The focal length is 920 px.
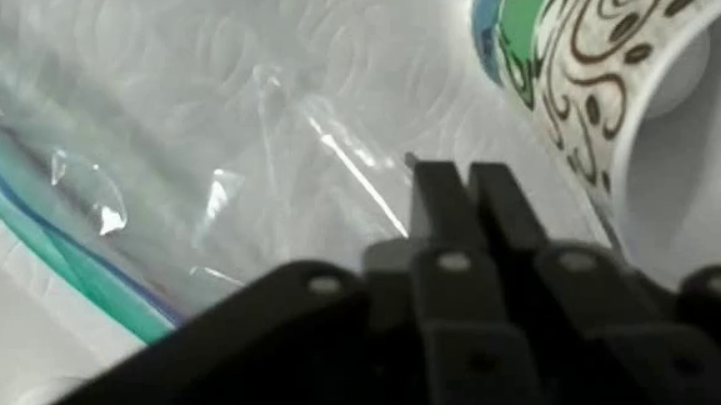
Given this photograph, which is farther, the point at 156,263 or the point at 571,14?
the point at 156,263

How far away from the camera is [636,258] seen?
236 millimetres

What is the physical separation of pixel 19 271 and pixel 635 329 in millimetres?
242

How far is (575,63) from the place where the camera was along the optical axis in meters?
0.245

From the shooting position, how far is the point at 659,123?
11.17 inches

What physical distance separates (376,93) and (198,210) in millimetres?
72

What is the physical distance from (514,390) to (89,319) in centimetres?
25.0

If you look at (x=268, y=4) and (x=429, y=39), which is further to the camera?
(x=429, y=39)

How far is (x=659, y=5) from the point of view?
224 mm

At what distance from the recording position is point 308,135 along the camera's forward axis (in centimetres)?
30.7

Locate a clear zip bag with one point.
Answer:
[86,54]

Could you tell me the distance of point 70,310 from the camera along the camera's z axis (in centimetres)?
31.5

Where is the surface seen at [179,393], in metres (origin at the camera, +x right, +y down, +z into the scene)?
(-0.019, 0.020, 0.099)

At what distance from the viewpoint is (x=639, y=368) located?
0.332ft

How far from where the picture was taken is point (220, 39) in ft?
0.920

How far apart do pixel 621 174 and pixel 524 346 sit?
131 millimetres

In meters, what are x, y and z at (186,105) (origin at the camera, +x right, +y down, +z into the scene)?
(-0.055, -0.031, 0.287)

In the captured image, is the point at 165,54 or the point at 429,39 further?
the point at 429,39
